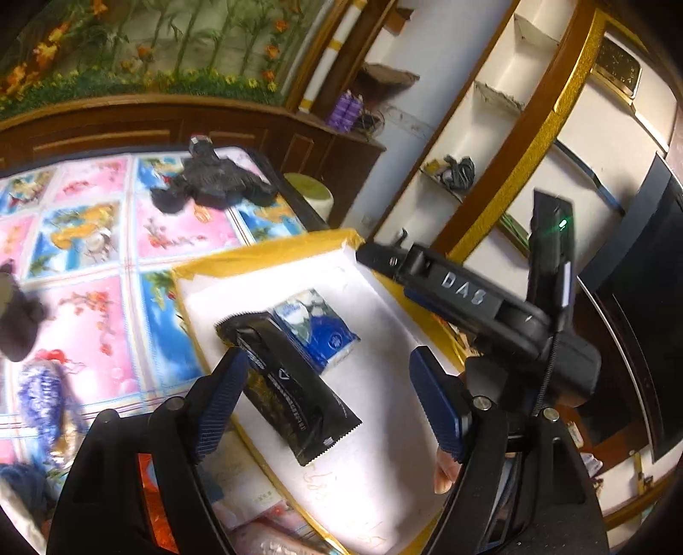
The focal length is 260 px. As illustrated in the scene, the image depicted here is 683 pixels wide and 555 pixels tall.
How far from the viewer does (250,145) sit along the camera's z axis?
43.73 inches

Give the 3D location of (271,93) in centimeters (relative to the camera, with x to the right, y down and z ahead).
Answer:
(-26.5, -87.2, 98.8)

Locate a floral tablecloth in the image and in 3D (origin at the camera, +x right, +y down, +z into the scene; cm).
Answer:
(107,256), at (-23.9, -2.5, 21.0)

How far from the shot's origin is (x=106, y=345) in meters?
0.16

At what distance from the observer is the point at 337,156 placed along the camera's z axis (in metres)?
1.27

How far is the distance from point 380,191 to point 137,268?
1467 mm

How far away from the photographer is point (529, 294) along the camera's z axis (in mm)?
126

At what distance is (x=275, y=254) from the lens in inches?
11.03

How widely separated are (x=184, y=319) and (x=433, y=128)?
1.45 meters

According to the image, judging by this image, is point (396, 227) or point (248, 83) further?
point (396, 227)

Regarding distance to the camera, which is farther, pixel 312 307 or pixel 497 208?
pixel 497 208

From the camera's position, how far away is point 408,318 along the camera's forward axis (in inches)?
12.22

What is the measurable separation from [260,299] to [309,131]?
115.9 centimetres

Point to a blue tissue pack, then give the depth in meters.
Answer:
[318, 327], 0.236 meters

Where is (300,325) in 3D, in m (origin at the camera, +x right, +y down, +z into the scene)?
(-0.024, 0.041, 0.231)

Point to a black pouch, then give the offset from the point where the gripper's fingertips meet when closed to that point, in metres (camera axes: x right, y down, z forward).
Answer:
(290, 384), offset (-0.026, 0.039, 0.044)

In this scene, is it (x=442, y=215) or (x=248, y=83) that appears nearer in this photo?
(x=248, y=83)

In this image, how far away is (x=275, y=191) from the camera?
38.4cm

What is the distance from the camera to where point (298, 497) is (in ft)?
0.48

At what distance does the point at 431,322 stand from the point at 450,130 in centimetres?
101.5
